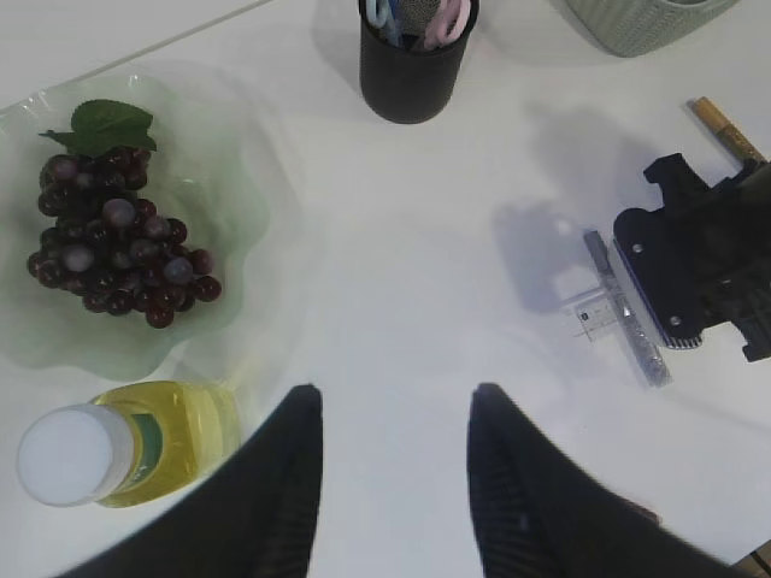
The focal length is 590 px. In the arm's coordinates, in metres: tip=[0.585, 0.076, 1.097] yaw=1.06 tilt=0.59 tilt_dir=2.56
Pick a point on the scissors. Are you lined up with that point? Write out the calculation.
Scissors: pixel (442, 33)
Spot straight below the gripper: (367, 406)
Gap right in the image: about 0.044 m
Gap up in the image: about 0.249 m
Image right, in the arm's axes = (cos(yaw), sin(yaw)) = (cos(1.06), sin(1.06)) = (0.489, 0.872)
Image up, in the arm's axes = (-sin(yaw), cos(yaw)) = (-0.872, 0.489)
Move = gap right * image right + gap up * image up = 0.044 * (0.489, 0.872) + 0.249 * (-0.872, 0.489) = (-0.196, 0.160) m
Target = tip + move = (0.585, 0.076) + (-0.196, 0.160) = (0.389, 0.236) m
Distance to move = sqrt((-0.196)^2 + 0.160^2) = 0.253 m
Lined up (within 0.02 m)? 0.253 >= 0.02, so no
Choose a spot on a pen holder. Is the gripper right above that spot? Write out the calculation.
Pen holder: pixel (407, 84)
Spot straight below the gripper: (367, 406)
Gap right in the image: about 0.024 m
Gap up in the image: about 0.235 m
Image right, in the arm's axes = (cos(yaw), sin(yaw)) = (cos(1.06), sin(1.06)) = (0.489, 0.872)
Image up, in the arm's axes = (-sin(yaw), cos(yaw)) = (-0.872, 0.489)
Move = gap right * image right + gap up * image up = 0.024 * (0.489, 0.872) + 0.235 * (-0.872, 0.489) = (-0.193, 0.136) m
Target = tip + move = (0.585, 0.076) + (-0.193, 0.136) = (0.392, 0.212) m
Distance to move = sqrt((-0.193)^2 + 0.136^2) = 0.236 m
Lined up (within 0.02 m)? 0.236 >= 0.02, so no
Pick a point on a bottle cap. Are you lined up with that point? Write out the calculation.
Bottle cap: pixel (76, 452)
Spot straight below the gripper: (367, 406)
Gap right in the image: about -0.119 m
Gap up in the image: about -0.016 m
Image right, in the arm's axes = (cos(yaw), sin(yaw)) = (cos(1.06), sin(1.06)) = (0.489, 0.872)
Image up, in the arm's axes = (-sin(yaw), cos(yaw)) = (-0.872, 0.489)
Move = gap right * image right + gap up * image up = -0.119 * (0.489, 0.872) + (-0.016) * (-0.872, 0.489) = (-0.044, -0.112) m
Target = tip + move = (0.585, 0.076) + (-0.044, -0.112) = (0.541, -0.036) m
Distance to move = sqrt((-0.044)^2 + (-0.112)^2) = 0.120 m
Lined up (within 0.02 m)? 0.120 >= 0.02, so no
